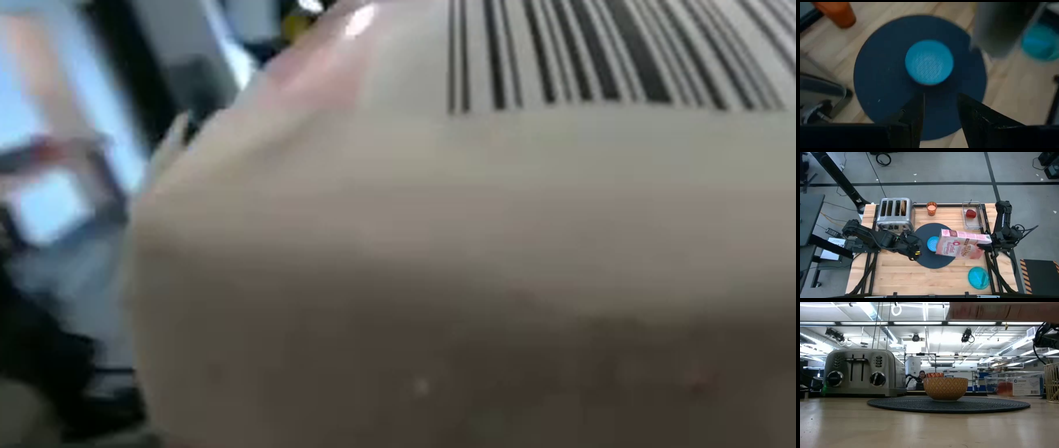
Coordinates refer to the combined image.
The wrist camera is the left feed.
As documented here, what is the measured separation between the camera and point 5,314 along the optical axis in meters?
0.863

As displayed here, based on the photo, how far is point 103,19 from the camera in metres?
0.747

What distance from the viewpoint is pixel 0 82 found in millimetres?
3810

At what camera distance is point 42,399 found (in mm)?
900
